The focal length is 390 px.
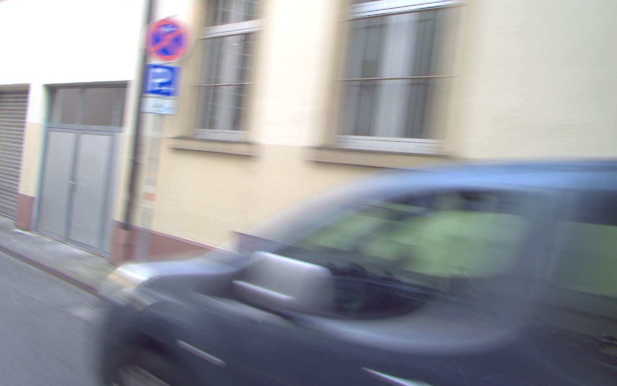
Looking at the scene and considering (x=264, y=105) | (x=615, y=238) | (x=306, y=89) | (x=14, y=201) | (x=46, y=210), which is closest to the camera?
(x=615, y=238)

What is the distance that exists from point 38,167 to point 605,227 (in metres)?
8.97

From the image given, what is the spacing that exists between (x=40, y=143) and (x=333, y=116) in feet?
21.6

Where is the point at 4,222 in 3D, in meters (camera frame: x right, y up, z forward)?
(-6.48, -0.61, 8.00)

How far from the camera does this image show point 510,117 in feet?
10.7

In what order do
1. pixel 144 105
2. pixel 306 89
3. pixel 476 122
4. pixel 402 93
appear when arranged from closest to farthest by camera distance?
pixel 476 122 → pixel 402 93 → pixel 306 89 → pixel 144 105

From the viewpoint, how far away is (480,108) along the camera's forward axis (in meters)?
3.39

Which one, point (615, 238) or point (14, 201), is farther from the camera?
point (14, 201)

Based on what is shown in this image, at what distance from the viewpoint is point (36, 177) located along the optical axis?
753cm

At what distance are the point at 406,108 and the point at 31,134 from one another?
7.48 metres

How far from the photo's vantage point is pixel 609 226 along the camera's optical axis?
1.17 metres

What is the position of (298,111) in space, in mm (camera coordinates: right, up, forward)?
(-112, 881, 4335)

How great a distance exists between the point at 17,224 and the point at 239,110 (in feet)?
19.3

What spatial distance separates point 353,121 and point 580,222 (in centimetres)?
316

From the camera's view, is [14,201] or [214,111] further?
[14,201]

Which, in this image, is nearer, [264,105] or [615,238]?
[615,238]

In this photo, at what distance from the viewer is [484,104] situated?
133 inches

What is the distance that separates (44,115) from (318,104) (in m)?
6.33

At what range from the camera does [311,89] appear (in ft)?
14.0

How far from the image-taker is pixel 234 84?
16.2 feet

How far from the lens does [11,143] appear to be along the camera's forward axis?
894 centimetres

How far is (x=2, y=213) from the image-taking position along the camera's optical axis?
8922mm

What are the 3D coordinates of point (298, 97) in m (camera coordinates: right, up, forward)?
(-0.12, 1.03, 4.34)
